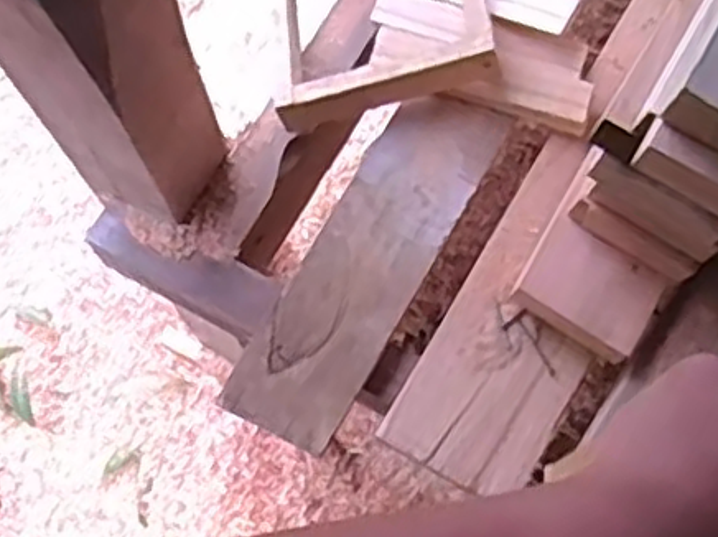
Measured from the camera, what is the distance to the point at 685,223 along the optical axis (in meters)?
0.535

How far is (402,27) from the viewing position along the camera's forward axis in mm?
658

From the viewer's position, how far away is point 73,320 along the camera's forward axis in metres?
1.457

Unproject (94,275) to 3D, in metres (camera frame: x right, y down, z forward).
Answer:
(-0.389, 0.011, 1.433)

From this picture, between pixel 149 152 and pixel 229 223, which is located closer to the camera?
pixel 149 152

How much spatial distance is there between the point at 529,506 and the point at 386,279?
0.291 metres

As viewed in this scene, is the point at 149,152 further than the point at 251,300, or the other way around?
the point at 251,300

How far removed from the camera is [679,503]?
354mm

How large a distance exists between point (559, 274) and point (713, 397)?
0.208 metres

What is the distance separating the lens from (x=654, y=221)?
0.544 metres

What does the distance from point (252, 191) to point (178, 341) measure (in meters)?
0.708

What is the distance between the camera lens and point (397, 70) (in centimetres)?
61.6

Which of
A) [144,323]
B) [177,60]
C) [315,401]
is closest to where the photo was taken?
[177,60]

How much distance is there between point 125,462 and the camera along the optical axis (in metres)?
1.408

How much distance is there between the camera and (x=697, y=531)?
347 millimetres

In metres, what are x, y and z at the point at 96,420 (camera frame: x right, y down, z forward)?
(-0.384, 0.223, 1.433)

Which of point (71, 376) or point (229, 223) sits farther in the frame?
point (71, 376)

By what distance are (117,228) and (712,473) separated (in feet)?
1.389

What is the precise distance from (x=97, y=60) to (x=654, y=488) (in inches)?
11.76

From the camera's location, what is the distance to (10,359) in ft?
4.948

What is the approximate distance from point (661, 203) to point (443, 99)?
17.7 cm

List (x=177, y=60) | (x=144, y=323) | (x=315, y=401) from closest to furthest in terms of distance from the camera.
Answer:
(x=177, y=60)
(x=315, y=401)
(x=144, y=323)

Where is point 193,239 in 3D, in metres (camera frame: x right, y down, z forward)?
(-0.111, -0.019, 0.649)
